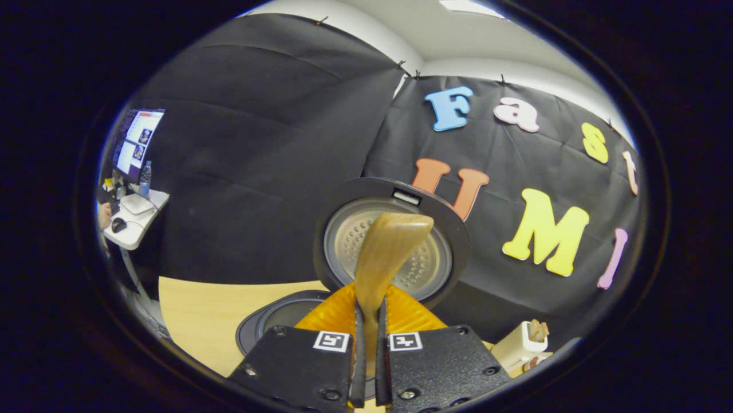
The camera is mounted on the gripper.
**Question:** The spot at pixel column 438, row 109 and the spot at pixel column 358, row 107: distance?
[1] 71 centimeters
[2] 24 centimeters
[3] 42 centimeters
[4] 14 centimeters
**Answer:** [3] 42 centimeters

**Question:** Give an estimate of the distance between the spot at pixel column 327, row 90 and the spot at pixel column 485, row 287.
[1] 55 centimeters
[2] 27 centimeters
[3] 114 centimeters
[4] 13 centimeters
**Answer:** [3] 114 centimeters

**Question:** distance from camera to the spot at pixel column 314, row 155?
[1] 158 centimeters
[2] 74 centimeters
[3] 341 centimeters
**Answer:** [2] 74 centimeters

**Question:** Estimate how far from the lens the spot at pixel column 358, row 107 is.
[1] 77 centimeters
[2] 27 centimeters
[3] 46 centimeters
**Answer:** [1] 77 centimeters

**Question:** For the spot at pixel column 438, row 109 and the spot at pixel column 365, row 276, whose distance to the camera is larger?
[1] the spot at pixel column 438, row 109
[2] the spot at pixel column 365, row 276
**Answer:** [1] the spot at pixel column 438, row 109

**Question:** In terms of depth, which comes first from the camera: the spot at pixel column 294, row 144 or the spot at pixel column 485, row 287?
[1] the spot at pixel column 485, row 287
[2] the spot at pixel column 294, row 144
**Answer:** [1] the spot at pixel column 485, row 287

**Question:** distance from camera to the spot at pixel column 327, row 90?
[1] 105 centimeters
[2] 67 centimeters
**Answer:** [2] 67 centimeters

